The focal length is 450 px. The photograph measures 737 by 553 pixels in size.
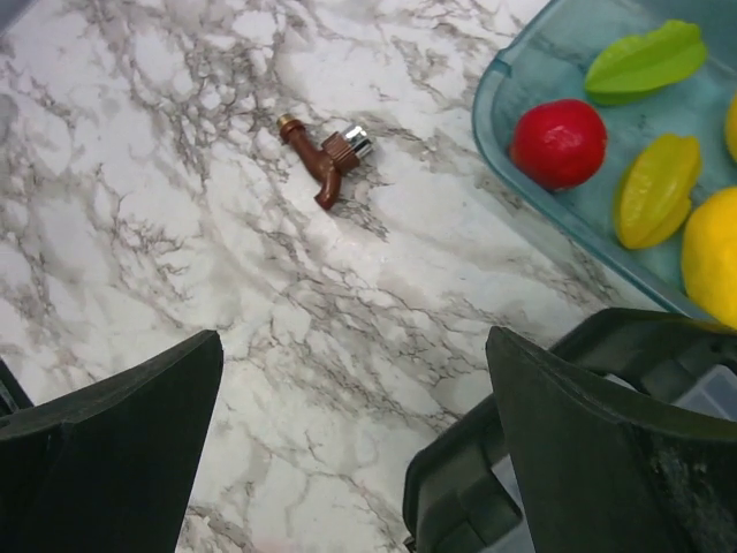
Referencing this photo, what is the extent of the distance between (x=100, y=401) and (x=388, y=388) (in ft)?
1.109

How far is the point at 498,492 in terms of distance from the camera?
7.64 inches

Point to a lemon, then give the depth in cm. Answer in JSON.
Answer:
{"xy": [712, 255], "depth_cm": 33.9}

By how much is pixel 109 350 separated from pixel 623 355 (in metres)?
0.465

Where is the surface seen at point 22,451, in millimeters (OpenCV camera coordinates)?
(-50, 25, 64)

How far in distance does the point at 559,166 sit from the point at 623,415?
32.0cm

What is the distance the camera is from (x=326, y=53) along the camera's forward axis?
1.583 ft

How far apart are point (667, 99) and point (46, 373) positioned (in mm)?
671

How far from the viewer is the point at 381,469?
0.399 metres

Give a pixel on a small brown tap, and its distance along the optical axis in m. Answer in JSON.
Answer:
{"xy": [326, 153], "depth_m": 0.432}

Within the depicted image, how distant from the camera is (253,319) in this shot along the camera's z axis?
443 millimetres

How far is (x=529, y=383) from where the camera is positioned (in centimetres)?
10.9

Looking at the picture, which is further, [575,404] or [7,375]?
[7,375]

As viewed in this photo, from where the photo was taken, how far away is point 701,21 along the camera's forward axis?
38.6 centimetres

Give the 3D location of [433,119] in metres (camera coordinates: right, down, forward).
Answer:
(0.062, -0.159, 0.449)

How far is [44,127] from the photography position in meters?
0.529

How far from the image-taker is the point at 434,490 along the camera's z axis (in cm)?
23.3

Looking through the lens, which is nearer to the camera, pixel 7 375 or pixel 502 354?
pixel 502 354

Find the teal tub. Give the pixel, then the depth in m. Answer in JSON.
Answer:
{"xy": [493, 115], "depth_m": 0.358}

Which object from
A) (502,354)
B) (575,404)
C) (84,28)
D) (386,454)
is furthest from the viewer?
(84,28)
